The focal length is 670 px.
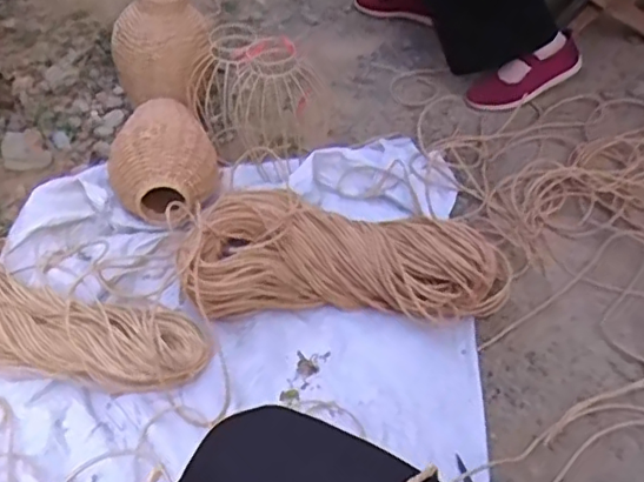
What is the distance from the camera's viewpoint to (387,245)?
1.025 meters

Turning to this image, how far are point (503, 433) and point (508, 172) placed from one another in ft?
1.806

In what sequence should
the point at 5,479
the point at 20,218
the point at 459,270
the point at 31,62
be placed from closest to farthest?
the point at 5,479 < the point at 459,270 < the point at 20,218 < the point at 31,62

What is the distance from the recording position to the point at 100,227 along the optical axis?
3.949 feet

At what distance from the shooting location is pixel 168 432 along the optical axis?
36.37 inches

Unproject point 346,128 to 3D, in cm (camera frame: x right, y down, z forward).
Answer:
(5.2, -23.7, 141.8)

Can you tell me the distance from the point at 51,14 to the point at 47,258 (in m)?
0.948

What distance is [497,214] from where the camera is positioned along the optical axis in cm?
119.5

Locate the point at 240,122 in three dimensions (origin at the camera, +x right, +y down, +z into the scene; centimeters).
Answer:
(-15.5, -22.5, 128.4)

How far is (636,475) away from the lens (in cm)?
86.1

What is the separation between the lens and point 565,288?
3.572 feet

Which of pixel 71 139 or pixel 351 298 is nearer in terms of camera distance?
pixel 351 298

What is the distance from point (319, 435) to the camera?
0.445m

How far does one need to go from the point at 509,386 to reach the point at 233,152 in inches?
27.45

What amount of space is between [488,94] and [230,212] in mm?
689

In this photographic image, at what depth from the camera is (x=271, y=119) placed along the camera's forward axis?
1272 millimetres

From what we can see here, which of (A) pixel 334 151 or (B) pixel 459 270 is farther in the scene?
(A) pixel 334 151

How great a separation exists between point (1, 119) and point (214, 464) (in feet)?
4.087

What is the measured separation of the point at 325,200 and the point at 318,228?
0.201 metres

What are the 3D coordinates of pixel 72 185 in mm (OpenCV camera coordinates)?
(-444, -99, 1202)

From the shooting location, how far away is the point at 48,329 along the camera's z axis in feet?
3.269

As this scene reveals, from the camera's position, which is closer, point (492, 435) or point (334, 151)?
point (492, 435)

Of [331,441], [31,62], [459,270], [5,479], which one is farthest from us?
[31,62]
